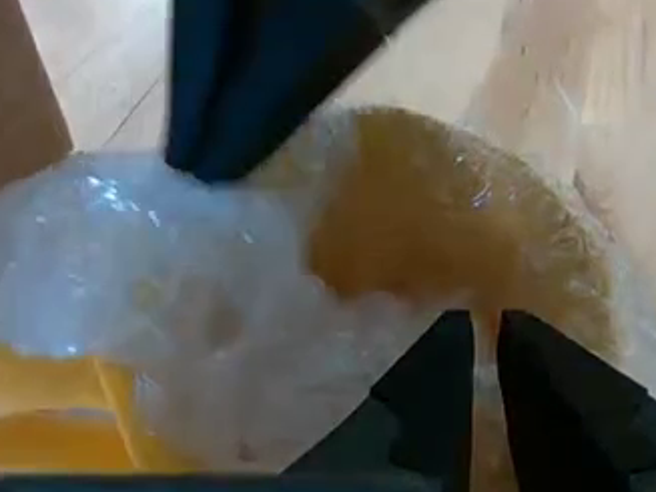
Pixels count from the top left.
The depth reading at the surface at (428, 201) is 5.3 inches.
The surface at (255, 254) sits 5.0 inches from the camera.
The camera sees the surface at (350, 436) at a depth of 2.6 inches.
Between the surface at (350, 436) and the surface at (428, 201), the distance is 3.0 inches.
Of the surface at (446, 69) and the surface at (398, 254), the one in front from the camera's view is the surface at (398, 254).
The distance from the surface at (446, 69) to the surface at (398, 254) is 7.3 inches.
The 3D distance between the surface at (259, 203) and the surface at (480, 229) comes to 1.7 inches.
